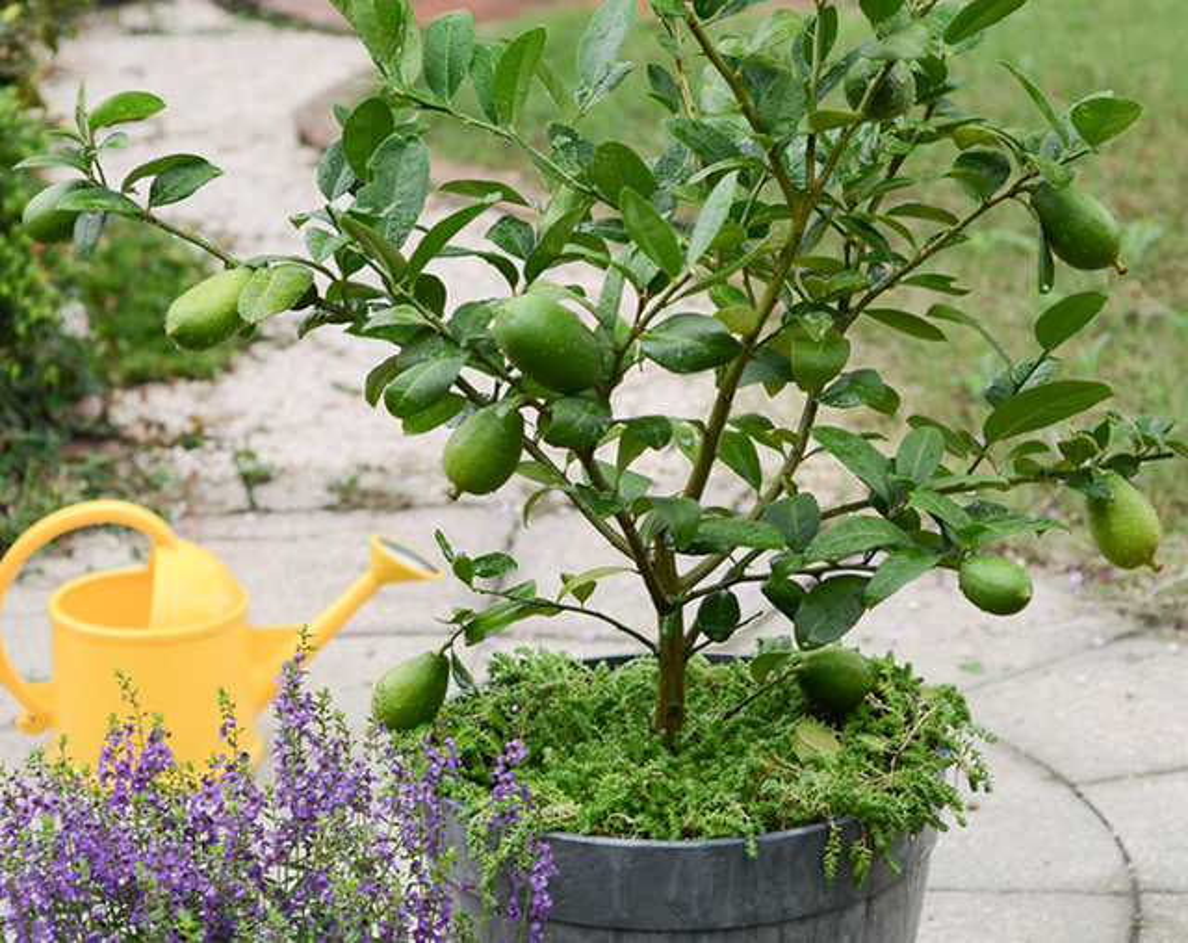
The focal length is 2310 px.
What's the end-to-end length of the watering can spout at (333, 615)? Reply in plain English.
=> Roughly 0.19 m.
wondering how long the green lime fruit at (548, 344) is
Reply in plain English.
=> It's 0.06 m long.
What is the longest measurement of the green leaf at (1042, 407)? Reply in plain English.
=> That's around 0.08 m.
